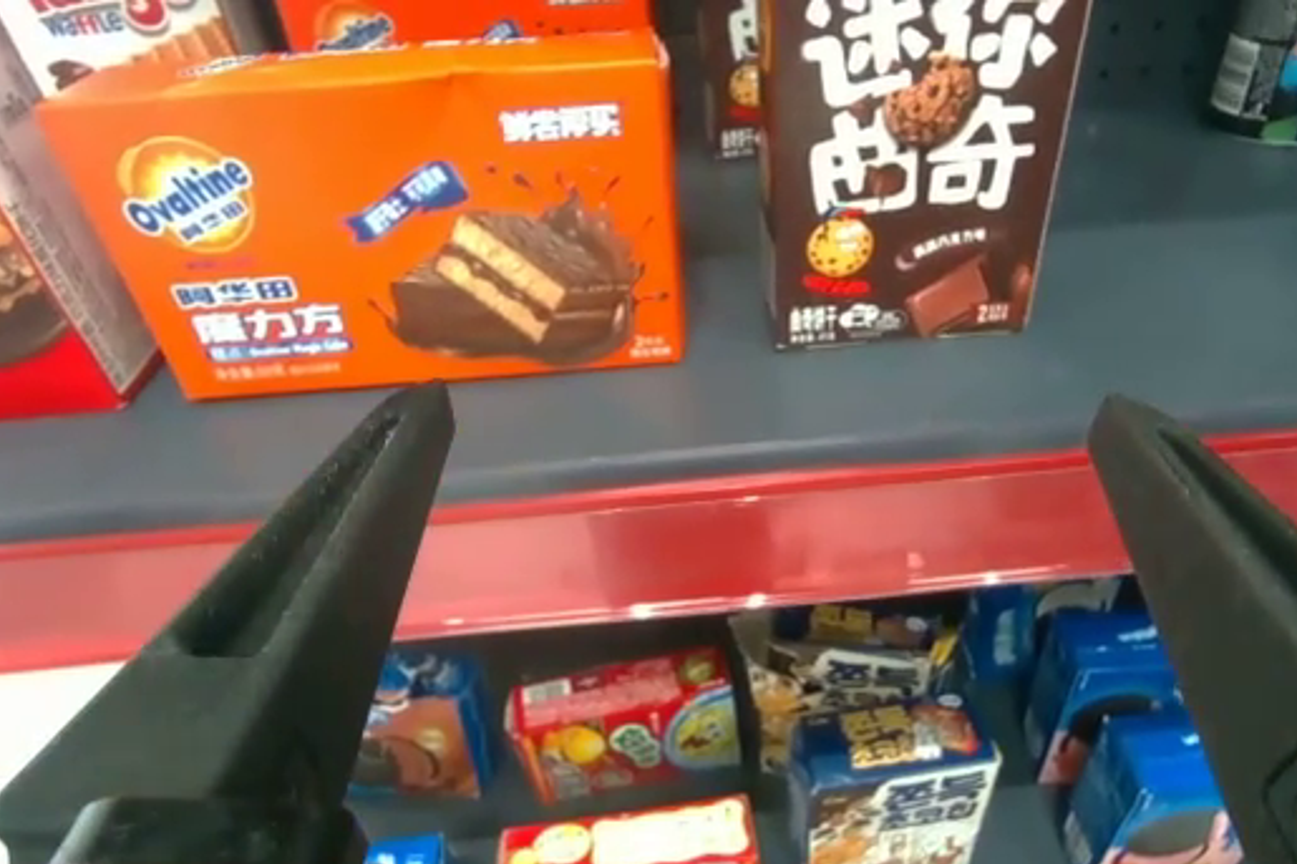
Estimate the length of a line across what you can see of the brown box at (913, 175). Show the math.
Actual size ≈ 9.5 cm
Edge pixels: (764, 175), (1056, 175)
Size in the image = 1056 - 764 = 292 px
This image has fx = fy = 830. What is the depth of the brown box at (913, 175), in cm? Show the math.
Depth = focal length · actual size / size in the image = 830 · 9.5 / 292 = 27.0 cm
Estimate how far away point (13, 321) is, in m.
0.26
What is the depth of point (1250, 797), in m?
0.09
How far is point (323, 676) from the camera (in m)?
0.09
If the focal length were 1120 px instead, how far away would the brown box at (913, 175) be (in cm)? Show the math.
Depth = focal length · actual size / size in the image = 1120 · 9.5 / 292 = 36.4 cm
